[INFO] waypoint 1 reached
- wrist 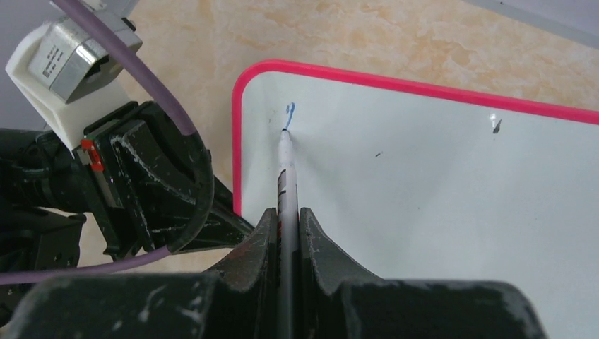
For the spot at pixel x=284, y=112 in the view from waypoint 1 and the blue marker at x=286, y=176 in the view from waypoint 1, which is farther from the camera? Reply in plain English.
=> The spot at pixel x=284, y=112 in the view from waypoint 1, it's more distant.
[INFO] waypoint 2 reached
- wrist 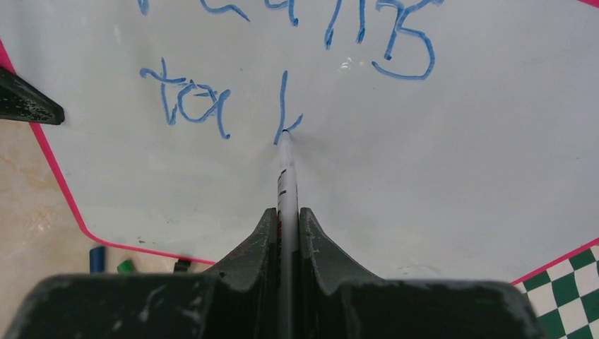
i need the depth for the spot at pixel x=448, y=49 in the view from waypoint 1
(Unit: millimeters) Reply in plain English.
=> Looks like 411 mm.
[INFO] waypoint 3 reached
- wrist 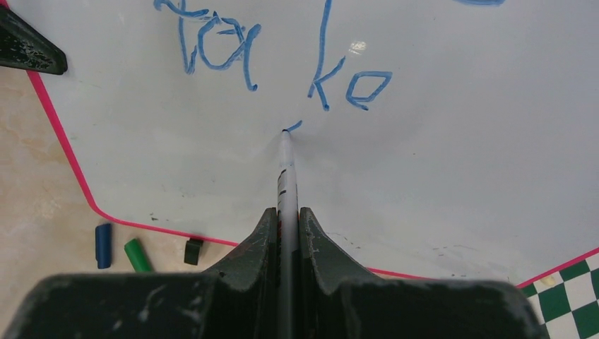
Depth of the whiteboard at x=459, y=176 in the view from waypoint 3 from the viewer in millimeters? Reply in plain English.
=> It's roughly 200 mm from the lens.
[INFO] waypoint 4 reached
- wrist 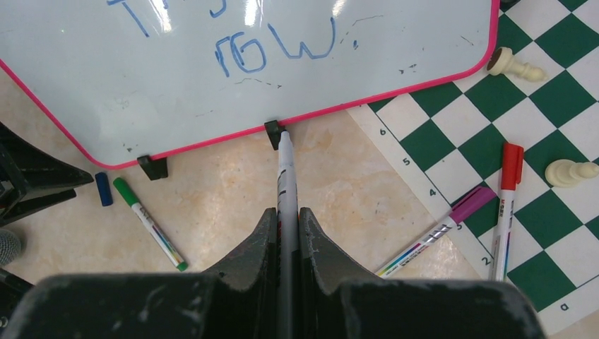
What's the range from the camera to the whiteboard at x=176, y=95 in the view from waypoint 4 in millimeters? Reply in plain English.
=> Close to 288 mm.
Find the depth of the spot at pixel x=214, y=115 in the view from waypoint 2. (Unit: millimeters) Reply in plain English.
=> I'd say 181 mm.
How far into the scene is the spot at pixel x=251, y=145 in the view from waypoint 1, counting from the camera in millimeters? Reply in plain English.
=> 188 mm.
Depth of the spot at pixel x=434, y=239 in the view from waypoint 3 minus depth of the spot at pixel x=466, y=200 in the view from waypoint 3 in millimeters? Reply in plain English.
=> Estimated 41 mm.
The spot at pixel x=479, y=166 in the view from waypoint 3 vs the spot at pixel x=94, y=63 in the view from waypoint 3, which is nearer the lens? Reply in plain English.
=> The spot at pixel x=94, y=63 in the view from waypoint 3.
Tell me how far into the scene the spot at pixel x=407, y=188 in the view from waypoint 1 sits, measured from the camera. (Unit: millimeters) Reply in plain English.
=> Approximately 194 mm.
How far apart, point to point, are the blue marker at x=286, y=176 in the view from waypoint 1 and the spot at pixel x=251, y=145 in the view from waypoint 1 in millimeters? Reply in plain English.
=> Somewhere around 45 mm.
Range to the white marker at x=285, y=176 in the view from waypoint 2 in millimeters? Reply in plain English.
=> The camera is 157 mm from the white marker at x=285, y=176 in the view from waypoint 2.
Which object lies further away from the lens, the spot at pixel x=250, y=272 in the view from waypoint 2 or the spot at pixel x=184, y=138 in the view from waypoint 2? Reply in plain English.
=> The spot at pixel x=184, y=138 in the view from waypoint 2, it's more distant.
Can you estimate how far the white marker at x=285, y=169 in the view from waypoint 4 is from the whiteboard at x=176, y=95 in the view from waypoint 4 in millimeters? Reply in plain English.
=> 184 mm or so.
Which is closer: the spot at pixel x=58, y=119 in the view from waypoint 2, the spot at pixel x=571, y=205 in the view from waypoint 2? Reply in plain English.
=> The nearer one is the spot at pixel x=58, y=119 in the view from waypoint 2.
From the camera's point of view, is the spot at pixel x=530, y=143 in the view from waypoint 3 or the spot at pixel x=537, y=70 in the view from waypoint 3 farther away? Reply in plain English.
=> My answer is the spot at pixel x=530, y=143 in the view from waypoint 3.
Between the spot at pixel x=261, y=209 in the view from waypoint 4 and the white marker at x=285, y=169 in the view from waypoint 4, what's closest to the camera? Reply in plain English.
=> It's the white marker at x=285, y=169 in the view from waypoint 4.
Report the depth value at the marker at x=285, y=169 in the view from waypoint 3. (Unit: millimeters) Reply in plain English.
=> Roughly 160 mm from the viewpoint.
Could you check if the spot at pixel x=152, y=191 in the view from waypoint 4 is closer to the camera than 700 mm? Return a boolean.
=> True
